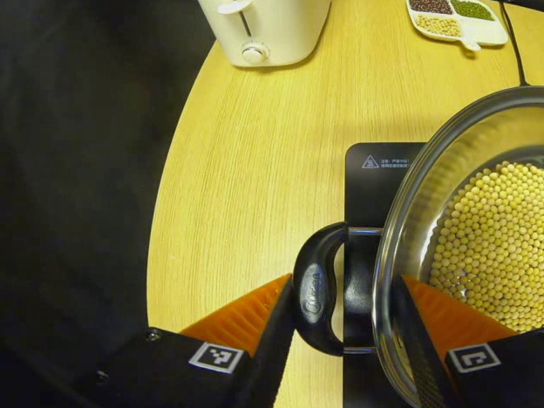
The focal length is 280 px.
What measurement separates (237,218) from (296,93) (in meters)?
0.176

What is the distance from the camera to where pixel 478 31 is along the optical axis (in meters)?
0.243

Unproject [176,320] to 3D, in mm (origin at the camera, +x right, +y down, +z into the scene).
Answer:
(-110, 142, 267)

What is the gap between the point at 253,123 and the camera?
1.009 ft

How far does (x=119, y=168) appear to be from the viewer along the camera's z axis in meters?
0.304

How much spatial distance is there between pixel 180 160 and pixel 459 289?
314 millimetres

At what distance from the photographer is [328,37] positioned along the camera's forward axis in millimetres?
325

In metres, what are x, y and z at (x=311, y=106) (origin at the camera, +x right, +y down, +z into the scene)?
(0.041, -0.124, 0.294)

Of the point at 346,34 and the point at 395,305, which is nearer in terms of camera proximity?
the point at 395,305

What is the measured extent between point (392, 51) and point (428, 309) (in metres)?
0.351

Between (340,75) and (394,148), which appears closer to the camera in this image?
(394,148)

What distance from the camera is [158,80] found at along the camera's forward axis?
353 millimetres

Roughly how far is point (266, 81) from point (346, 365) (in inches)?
13.87

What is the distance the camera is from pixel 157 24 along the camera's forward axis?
1.047 feet

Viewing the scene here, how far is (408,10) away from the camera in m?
0.304

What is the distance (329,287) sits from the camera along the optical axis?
0.133m

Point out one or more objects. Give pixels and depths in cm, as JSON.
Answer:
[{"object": "white toaster", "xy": [264, 0], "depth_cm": 20.6}, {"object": "black induction cooktop", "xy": [371, 196], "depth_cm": 19.8}, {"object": "steel pot", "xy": [530, 231], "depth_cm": 14.4}]

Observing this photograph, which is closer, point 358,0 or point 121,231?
point 121,231
